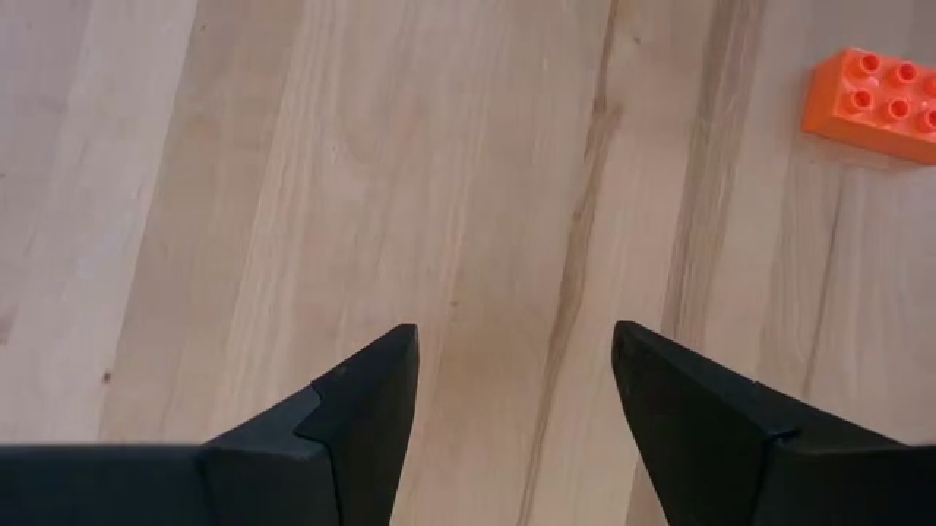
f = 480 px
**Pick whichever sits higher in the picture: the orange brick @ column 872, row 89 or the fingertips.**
the orange brick @ column 872, row 89

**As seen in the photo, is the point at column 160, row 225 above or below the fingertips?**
above

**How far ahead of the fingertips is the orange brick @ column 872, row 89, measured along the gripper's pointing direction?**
around 11.7cm

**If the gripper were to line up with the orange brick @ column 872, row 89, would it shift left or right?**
right

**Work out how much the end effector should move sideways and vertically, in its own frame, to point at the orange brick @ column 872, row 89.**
15.9cm to the right, then 5.9cm up

